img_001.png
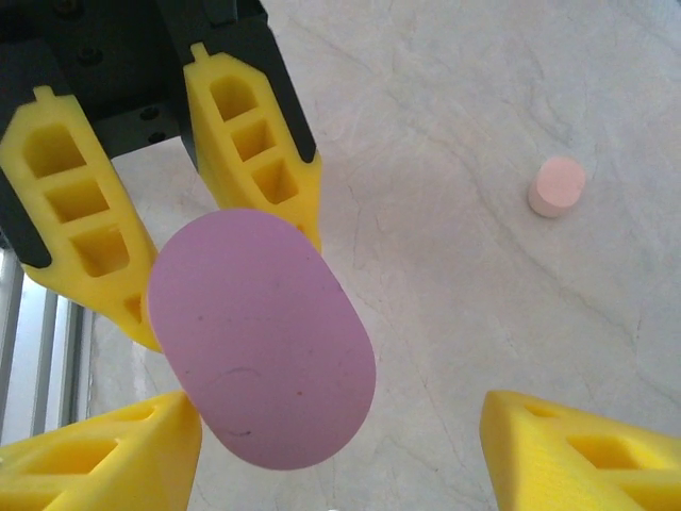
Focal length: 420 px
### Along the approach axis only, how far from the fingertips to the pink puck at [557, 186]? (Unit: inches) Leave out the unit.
11.9

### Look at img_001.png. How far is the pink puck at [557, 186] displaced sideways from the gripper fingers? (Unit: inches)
right 7.8

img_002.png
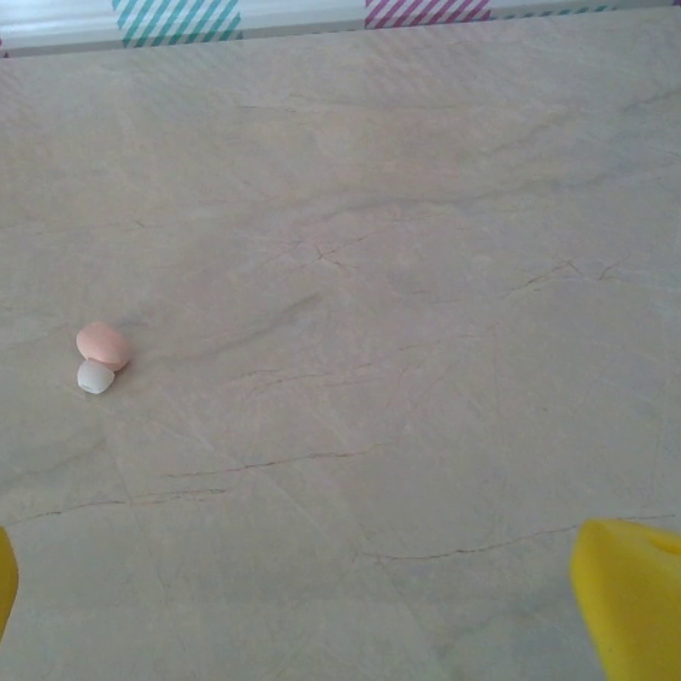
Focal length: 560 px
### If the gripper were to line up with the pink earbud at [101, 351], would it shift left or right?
left

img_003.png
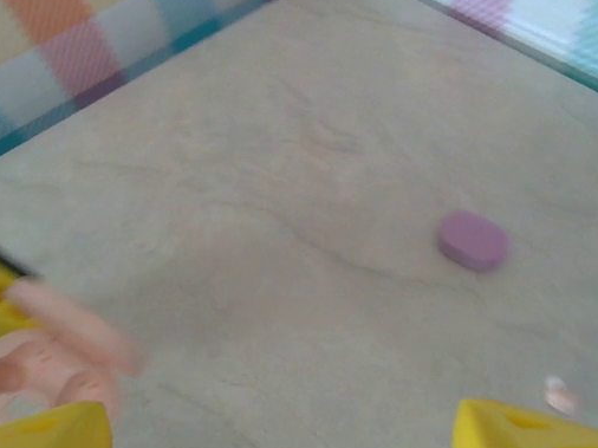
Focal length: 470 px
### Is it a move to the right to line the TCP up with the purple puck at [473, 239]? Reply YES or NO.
YES

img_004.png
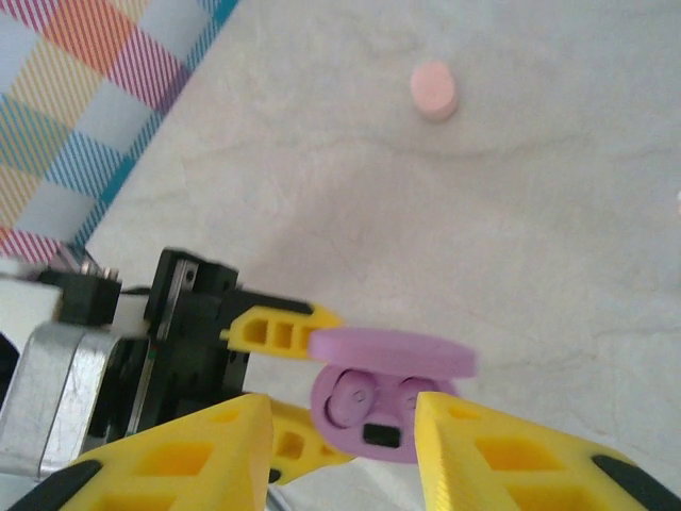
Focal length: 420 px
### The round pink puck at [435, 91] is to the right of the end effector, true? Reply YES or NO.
YES

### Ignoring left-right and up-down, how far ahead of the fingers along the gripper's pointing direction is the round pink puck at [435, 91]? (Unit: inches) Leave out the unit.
14.7

